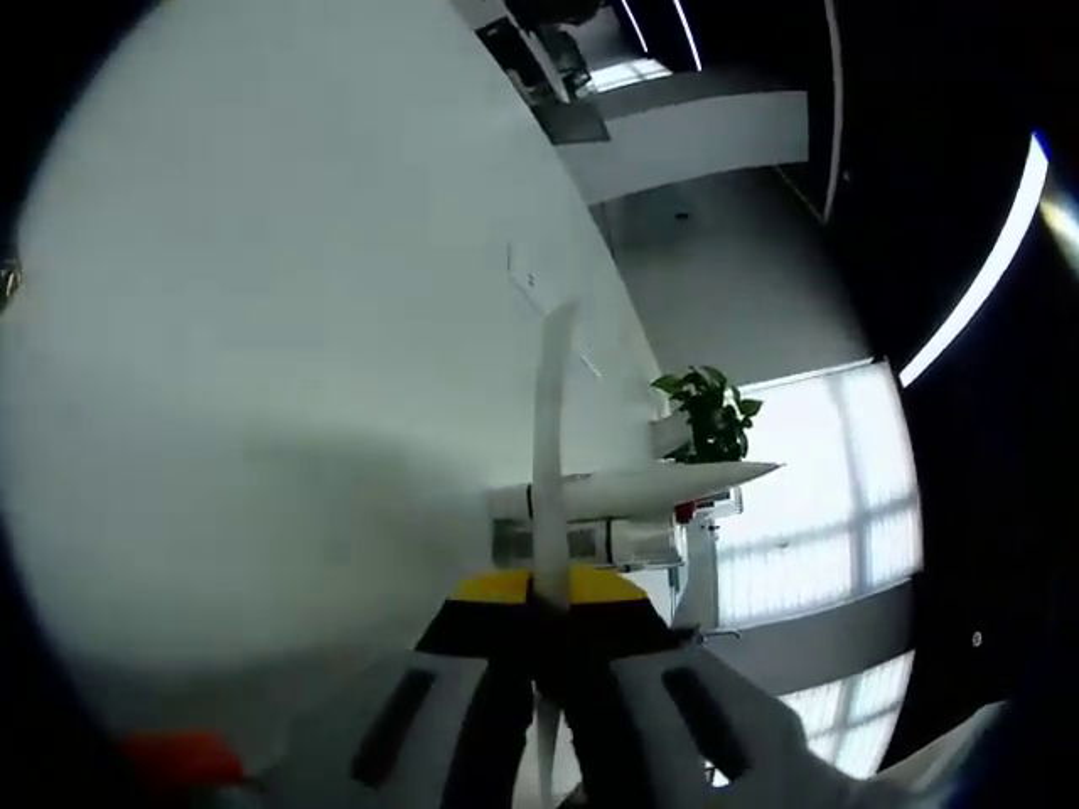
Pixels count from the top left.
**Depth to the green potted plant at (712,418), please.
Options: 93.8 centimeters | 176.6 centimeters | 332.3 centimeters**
93.8 centimeters

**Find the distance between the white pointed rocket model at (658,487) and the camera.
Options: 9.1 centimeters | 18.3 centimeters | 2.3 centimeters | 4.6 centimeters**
18.3 centimeters

